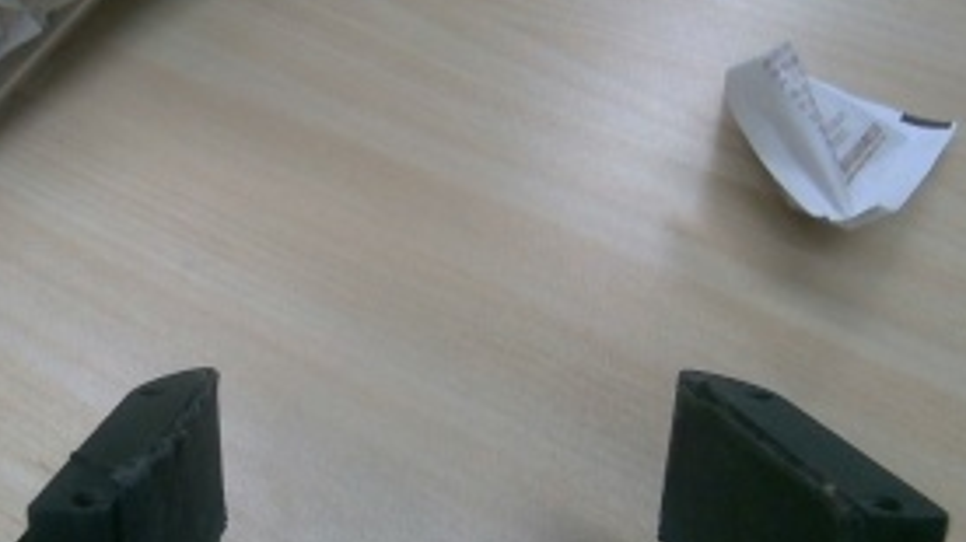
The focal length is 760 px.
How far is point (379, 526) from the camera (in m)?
0.121
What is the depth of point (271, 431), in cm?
12.9
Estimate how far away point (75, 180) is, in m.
0.161
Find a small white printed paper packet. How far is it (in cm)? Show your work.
Pixel: (820, 159)
Opposite edges: (725, 96), (915, 185)
Apparent size = √((915 - 725)² + (185 - 96)²) = 210 px
Real size ≈ 4.2 cm
Distance from the camera = focal length · real size / apparent size = 760 · 4.2 / 210 = 15.2 cm
